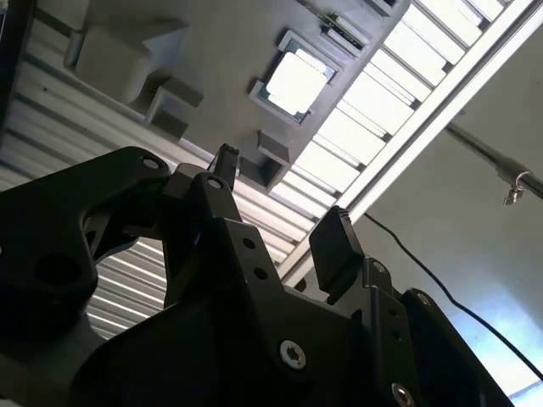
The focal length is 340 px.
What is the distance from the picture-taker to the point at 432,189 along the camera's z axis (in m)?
1.335

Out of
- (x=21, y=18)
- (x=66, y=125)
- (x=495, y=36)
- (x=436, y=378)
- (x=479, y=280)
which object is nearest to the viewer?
(x=436, y=378)

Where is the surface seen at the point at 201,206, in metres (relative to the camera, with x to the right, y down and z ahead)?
(-0.020, 0.001, 0.099)

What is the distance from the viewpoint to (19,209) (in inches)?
2.62

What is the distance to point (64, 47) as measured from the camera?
0.942 feet

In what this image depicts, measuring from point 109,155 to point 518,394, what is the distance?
9.716ft

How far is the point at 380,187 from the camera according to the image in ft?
1.194

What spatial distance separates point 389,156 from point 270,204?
13.6 cm

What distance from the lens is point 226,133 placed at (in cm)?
32.4

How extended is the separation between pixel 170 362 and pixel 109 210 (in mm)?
43

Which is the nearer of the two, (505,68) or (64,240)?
(64,240)

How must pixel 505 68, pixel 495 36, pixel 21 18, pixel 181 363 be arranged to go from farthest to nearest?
pixel 505 68 → pixel 495 36 → pixel 21 18 → pixel 181 363

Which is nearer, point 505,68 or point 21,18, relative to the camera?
point 21,18

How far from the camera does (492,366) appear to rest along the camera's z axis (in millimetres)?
2009

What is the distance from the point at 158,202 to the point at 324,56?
0.230m

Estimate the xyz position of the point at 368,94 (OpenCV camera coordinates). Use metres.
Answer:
(0.092, -0.102, 0.314)

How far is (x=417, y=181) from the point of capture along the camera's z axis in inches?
51.78

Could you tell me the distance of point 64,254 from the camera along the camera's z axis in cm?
6.3

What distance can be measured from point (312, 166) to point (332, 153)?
0.078 feet

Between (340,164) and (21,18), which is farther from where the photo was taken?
(340,164)

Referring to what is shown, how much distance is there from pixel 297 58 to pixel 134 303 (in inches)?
14.75

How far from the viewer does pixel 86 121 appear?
1.056 ft

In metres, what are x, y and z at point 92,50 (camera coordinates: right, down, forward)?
(-0.084, -0.072, 0.157)
